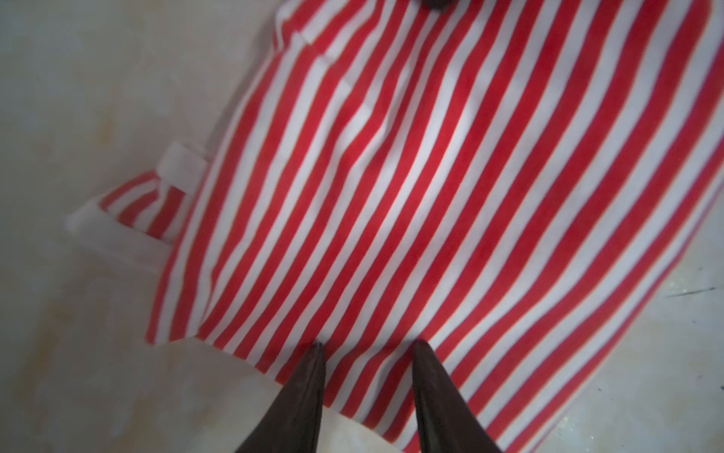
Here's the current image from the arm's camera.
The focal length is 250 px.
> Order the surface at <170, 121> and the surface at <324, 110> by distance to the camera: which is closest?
The surface at <324, 110>
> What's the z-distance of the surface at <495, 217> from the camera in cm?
8.8 cm
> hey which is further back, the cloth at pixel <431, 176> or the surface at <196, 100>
The surface at <196, 100>
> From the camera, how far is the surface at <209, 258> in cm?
9.0 cm
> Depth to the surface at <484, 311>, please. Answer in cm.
9.3 cm
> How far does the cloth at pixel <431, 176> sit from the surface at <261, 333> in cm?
8.4 cm
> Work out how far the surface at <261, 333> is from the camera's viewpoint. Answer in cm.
9.8 cm
